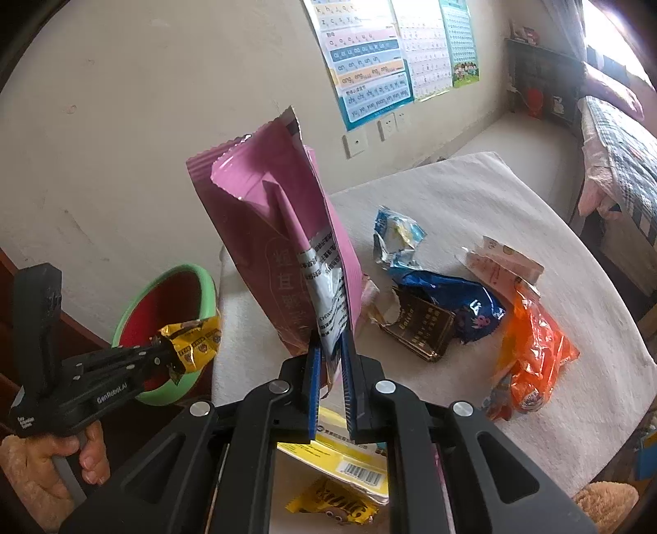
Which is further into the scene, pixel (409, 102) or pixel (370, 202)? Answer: pixel (409, 102)
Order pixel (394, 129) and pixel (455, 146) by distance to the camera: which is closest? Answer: pixel (394, 129)
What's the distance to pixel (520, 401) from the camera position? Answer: 13.8 cm
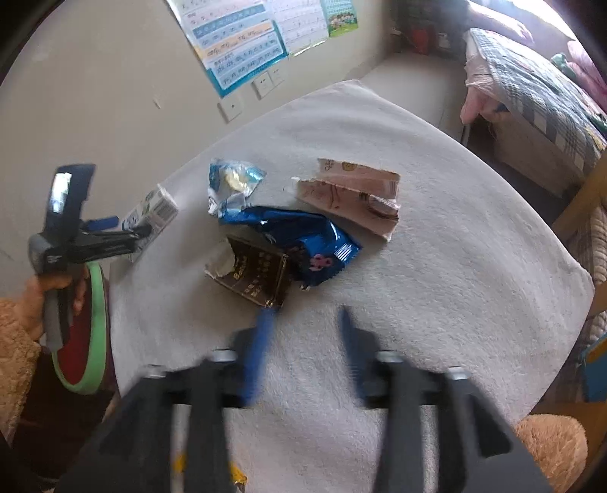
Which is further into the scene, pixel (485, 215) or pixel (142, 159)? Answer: pixel (142, 159)
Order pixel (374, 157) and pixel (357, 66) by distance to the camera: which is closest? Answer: pixel (374, 157)
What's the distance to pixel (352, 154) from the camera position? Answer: 26.1 cm
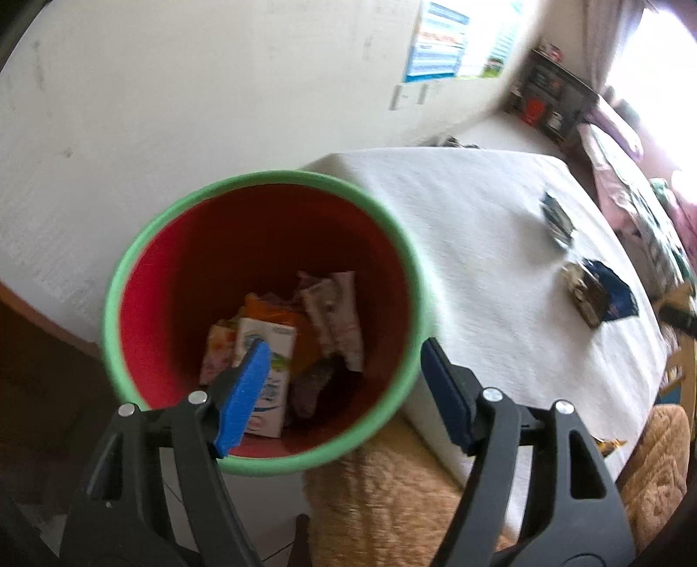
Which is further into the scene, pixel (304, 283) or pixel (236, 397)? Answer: pixel (304, 283)
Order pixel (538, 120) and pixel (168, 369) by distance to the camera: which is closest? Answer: pixel (168, 369)
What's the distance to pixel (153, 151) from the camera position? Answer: 29.5 cm
